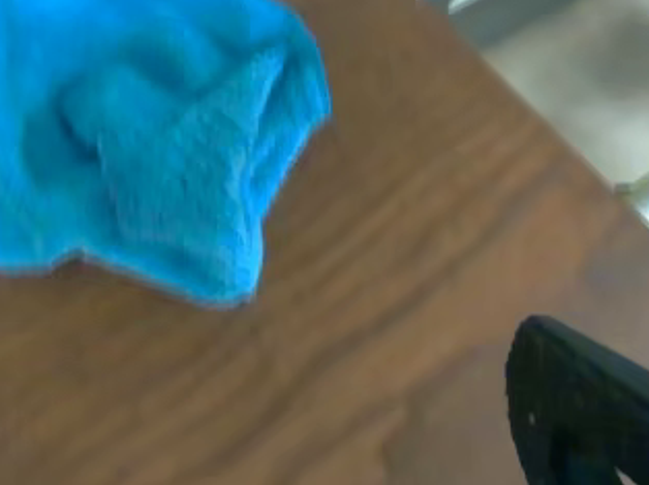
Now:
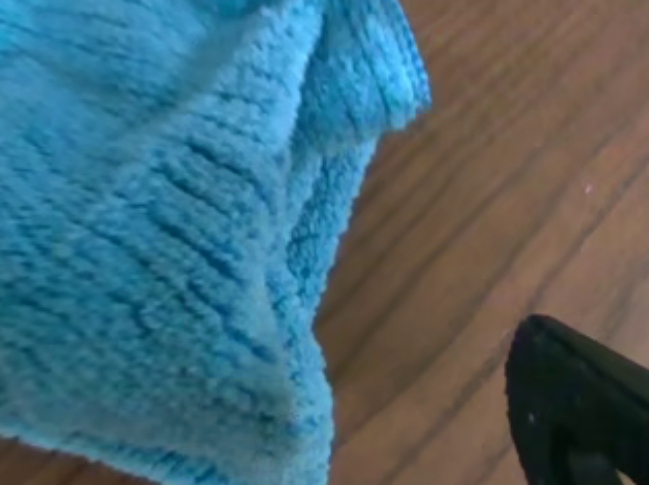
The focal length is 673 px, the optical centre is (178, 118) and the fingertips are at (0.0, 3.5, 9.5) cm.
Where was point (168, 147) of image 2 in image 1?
[202, 110]
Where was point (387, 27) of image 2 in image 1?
[314, 72]
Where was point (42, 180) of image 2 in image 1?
[144, 118]
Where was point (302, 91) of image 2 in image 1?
[269, 96]
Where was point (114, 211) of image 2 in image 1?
[177, 135]
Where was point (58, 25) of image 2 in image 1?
[147, 47]
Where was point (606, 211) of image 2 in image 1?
[427, 192]
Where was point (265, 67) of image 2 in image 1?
[252, 81]
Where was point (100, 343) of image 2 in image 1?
[166, 194]
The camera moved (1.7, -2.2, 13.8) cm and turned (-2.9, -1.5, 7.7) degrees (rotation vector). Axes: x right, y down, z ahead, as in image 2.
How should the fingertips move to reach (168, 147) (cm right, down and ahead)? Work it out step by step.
Same point in image 1: (202, 110)
Lens distortion: small
Corrected for the turn = (202, 110) rotated by (2.9, 1.5, -7.7) degrees = (216, 72)
Shift in y = 72 - 147 = -75 px
Pixels from centre = 72 - 118 = -46 px
Depth = (focal length * move down - pixels from centre * move ahead) / shift = (673 * (-2.2) - (-46) * 13.8) / (-75) = (-1480.6 - (-634.8)) / (-75) = -845.8 / (-75) = 11.3 cm
Right of the camera = (x - centre x) * depth / focal length = (168 - 178) * 11.3 / 673 = -0.2 cm
Down from the camera = (y - centre y) * depth / focal length = (147 - 118) * 11.3 / 673 = 0.5 cm
From the fingertips = (right, down, depth) - fingertips = (-0.2, 0.5, 11.3) - (0.0, 3.5, 9.5) = (-0.2, -3.0, 1.8) cm
Between the fingers? no
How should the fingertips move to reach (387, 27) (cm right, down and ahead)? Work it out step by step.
Same point in image 1: (314, 72)
Lens distortion: small
Corrected for the turn = (314, 72) rotated by (2.9, 1.5, -7.7) degrees = (323, 18)
Shift in x = 323 - 387 = -64 px
Pixels from centre = 323 - 178 = 145 px
Depth = (focal length * move right - pixels from centre * move ahead) / shift = (673 * 1.7 - 145 * 13.8) / (-64) = (1144.1 - 2001) / (-64) = -856.9 / (-64) = 13.4 cm
Right of the camera = (x - centre x) * depth / focal length = (387 - 178) * 13.4 / 673 = 4.2 cm
Down from the camera = (y - centre y) * depth / focal length = (27 - 118) * 13.4 / 673 = -1.8 cm
From the fingertips = (right, down, depth) - fingertips = (4.2, -1.8, 13.4) - (0.0, 3.5, 9.5) = (4.2, -5.3, 3.9) cm
Between the fingers? no
